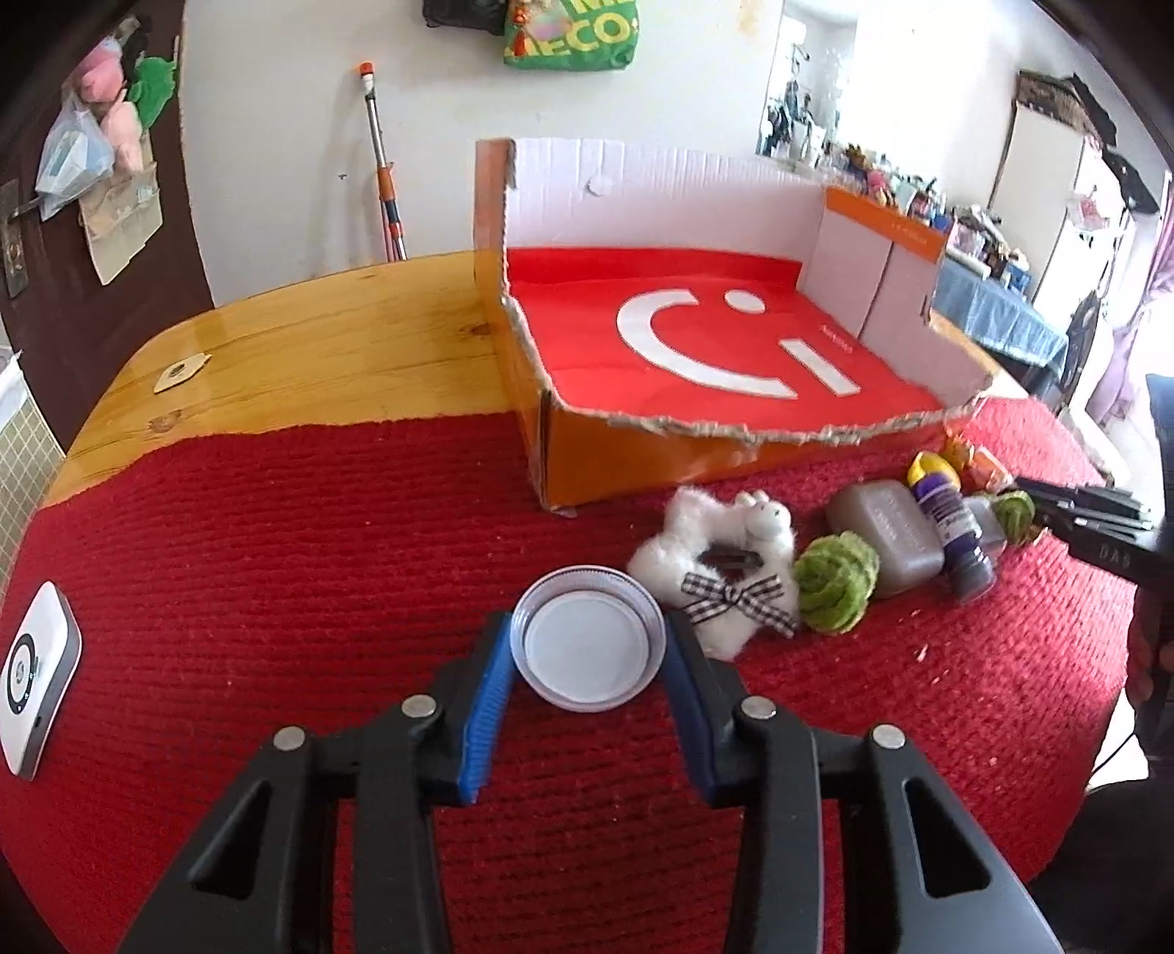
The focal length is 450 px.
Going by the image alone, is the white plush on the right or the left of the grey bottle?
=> left
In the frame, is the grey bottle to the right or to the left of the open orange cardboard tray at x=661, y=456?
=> right
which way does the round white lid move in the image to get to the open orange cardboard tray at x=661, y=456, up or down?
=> up
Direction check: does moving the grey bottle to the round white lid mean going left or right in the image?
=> left
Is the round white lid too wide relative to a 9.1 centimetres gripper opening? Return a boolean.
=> False
